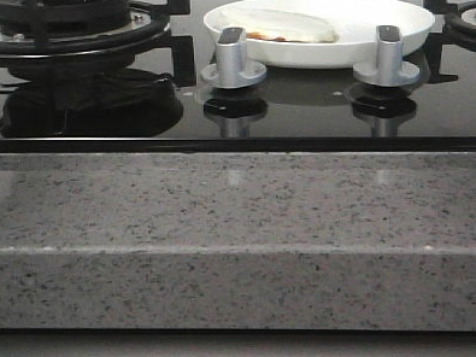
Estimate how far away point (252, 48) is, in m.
0.410
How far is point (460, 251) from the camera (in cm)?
23.2
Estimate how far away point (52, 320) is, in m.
0.246
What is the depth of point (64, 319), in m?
0.246
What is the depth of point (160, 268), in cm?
23.5
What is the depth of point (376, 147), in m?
0.310
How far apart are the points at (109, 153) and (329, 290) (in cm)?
14.4
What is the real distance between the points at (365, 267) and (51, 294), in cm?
12.8
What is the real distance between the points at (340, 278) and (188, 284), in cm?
6.1
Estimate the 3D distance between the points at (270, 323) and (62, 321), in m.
0.087
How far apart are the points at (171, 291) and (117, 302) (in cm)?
2.3
